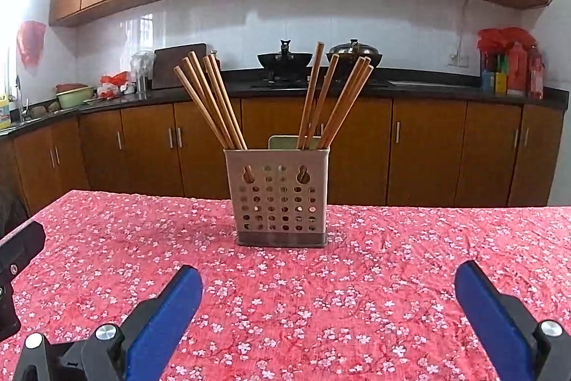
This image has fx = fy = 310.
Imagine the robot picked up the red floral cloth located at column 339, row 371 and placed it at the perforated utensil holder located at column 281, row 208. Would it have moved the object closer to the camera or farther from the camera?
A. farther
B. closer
A.
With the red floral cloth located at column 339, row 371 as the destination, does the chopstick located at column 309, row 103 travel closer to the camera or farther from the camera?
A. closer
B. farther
A.
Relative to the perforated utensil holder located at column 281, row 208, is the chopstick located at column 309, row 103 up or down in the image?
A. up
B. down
A.
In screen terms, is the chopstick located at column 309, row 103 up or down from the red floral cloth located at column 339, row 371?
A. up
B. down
A.
